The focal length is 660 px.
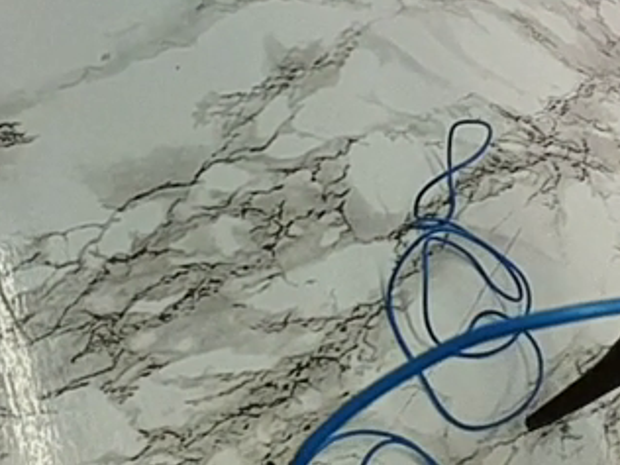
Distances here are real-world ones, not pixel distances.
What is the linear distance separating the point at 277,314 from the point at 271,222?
4.1 cm

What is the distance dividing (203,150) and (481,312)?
0.145 metres

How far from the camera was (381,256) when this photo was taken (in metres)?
0.291

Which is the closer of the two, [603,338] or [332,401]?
[332,401]

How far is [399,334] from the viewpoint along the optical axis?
275mm

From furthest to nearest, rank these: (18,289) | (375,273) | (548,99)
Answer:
(548,99) → (375,273) → (18,289)

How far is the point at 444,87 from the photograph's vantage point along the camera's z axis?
0.361 meters

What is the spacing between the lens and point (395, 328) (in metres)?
0.276

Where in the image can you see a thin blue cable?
[481, 338]

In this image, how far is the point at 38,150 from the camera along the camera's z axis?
245mm

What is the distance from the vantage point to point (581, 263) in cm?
34.5

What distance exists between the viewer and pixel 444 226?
0.314 meters

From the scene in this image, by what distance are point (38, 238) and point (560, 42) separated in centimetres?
37.8

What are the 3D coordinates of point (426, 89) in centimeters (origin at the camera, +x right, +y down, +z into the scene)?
(6.5, -7.8, 35.4)

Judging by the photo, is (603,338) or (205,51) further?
(603,338)

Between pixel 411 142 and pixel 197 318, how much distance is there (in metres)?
0.149

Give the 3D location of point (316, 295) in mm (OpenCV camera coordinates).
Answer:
(3, 25, 269)

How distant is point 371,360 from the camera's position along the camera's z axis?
266mm
